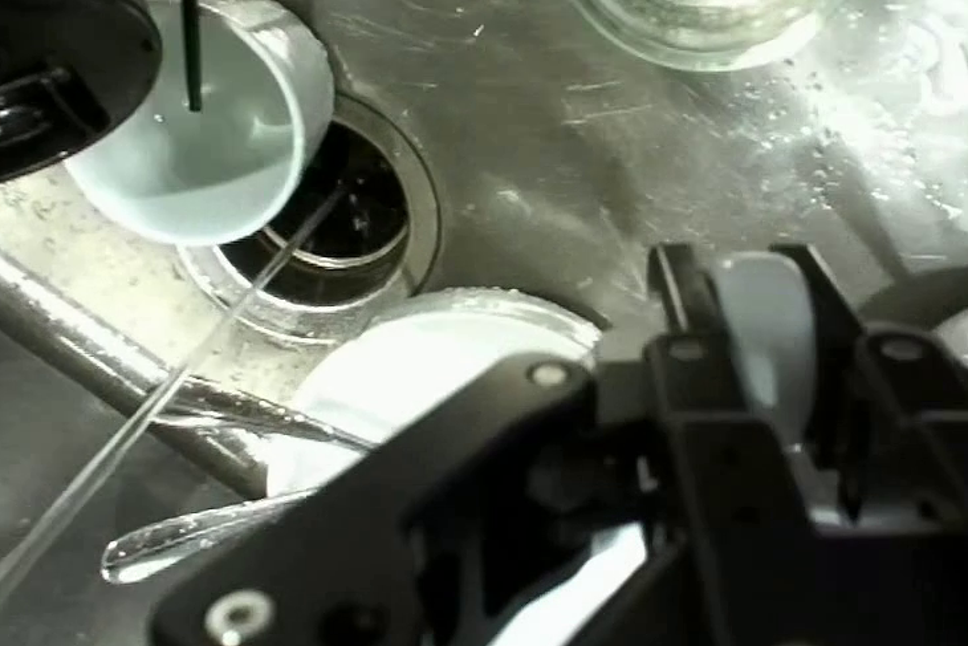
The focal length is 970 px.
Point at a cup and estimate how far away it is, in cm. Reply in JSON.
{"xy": [192, 175], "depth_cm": 38.0}
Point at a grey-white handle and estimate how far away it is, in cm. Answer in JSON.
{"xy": [163, 543], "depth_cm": 37.0}
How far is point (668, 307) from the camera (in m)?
0.150
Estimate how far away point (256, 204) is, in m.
0.353
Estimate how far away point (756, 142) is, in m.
0.391
